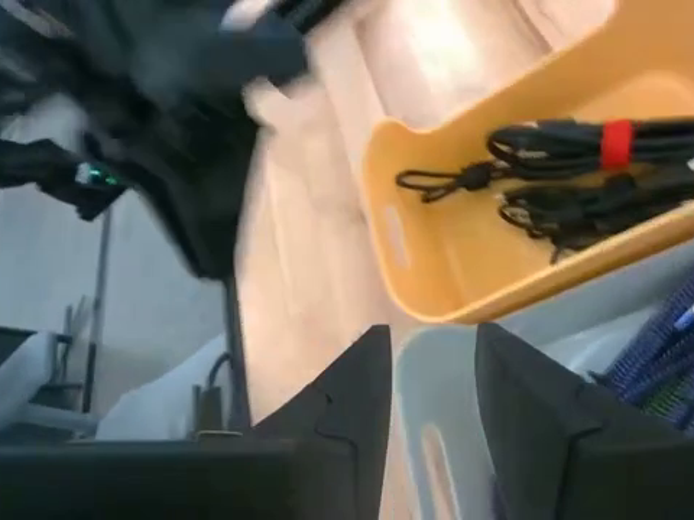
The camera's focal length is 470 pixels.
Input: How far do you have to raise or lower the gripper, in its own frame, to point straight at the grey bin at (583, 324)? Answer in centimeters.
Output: 6.3 cm down
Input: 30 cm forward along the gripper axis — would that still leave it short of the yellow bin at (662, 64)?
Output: no
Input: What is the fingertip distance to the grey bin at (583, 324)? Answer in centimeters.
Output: 17.0 cm
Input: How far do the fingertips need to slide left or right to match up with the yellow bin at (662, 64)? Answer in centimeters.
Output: 15.0 cm right
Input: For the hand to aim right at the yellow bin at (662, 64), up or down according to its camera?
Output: up
